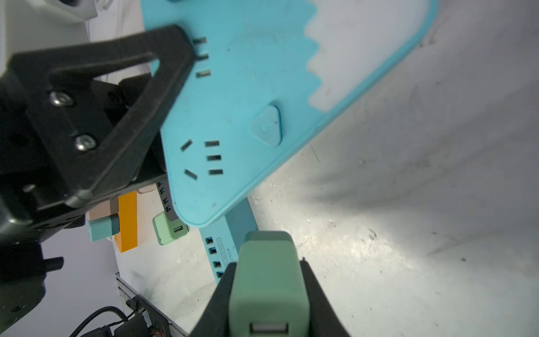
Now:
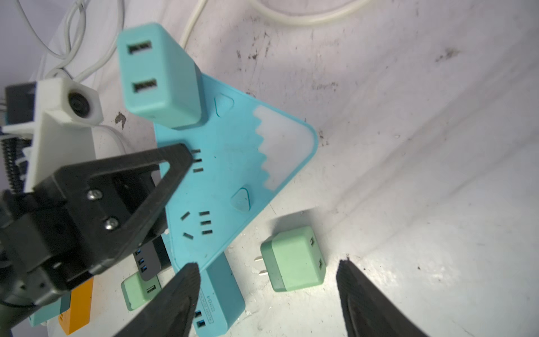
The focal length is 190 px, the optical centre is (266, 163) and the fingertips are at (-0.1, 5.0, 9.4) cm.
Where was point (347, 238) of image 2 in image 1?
[437, 208]
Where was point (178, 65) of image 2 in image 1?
out of view
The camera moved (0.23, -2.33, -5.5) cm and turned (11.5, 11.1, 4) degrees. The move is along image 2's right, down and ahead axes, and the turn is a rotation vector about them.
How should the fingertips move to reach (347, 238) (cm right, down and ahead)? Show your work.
Same point in image 1: (437, 208)
Lens distortion: small
Without the rotation = (437, 208) rotated by (-11.5, -11.1, -4) degrees = (391, 231)
Disparity in x = 391 - 347 = 44 px
Pixels from centre = 391 - 266 = 125 px
Depth = (focal length * move right - pixels from centre * move ahead) / disparity = (190 * 0.23 - 125 * (-5.5)) / 44 = (43.7 - (-687.5)) / 44 = 731.2 / 44 = 16.6 cm
Right of the camera: about 7.1 cm
Down from the camera: about 6.2 cm
Offset = (right, down, depth) - fingertips = (7.1, 6.2, 16.6) - (-0.1, 5.0, 9.4) = (7.2, 1.2, 7.2) cm
Is that point where the fingertips would close? no
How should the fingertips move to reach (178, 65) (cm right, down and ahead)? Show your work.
Same point in image 1: out of view, so can't triangulate
Estimated depth: about 10.3 cm
Right of the camera: about -4.7 cm
Down from the camera: about -4.9 cm
Offset = (right, down, depth) - fingertips = (-4.7, -4.9, 10.3) - (-0.1, 5.0, 9.4) = (-4.6, -9.9, 0.9) cm
Is that point where the fingertips would close? no
